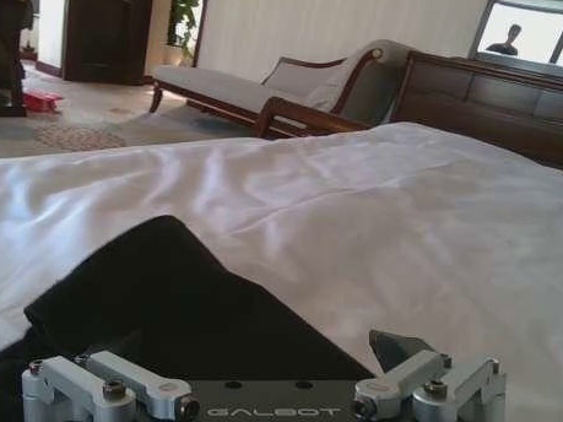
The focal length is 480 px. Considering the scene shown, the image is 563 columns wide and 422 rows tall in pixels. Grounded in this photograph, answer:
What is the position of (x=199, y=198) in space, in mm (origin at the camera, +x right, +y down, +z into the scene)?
(-96, -15, 551)

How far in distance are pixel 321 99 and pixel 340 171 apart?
2.510 meters

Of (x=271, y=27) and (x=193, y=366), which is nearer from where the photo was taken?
(x=193, y=366)

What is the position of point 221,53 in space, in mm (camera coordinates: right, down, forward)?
(-553, -1431, 4377)

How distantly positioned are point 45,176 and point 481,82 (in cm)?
278.5

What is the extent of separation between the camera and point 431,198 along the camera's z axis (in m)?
0.749

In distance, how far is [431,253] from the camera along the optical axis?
541 millimetres

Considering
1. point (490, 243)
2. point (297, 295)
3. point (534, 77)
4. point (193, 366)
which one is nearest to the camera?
point (193, 366)

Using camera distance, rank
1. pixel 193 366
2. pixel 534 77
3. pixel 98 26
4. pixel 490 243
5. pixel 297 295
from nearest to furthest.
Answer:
pixel 193 366 < pixel 297 295 < pixel 490 243 < pixel 534 77 < pixel 98 26

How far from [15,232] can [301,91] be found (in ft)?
11.407

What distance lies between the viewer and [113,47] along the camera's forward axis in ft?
15.353

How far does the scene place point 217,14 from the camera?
4.336 metres

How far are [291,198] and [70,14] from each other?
4496 millimetres

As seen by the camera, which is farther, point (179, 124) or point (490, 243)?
point (179, 124)

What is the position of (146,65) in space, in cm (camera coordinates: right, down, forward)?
(-144.9, -155.8, 507.7)

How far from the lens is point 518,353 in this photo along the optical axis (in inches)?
15.71

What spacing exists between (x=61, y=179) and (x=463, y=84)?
2.781 metres

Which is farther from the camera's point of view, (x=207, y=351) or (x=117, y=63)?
(x=117, y=63)

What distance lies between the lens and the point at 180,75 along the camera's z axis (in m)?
3.693

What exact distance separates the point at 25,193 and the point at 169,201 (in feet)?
0.481

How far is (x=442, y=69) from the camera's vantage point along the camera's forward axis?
2921mm

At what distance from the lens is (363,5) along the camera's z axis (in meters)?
3.605

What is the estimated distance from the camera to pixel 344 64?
338.0 cm
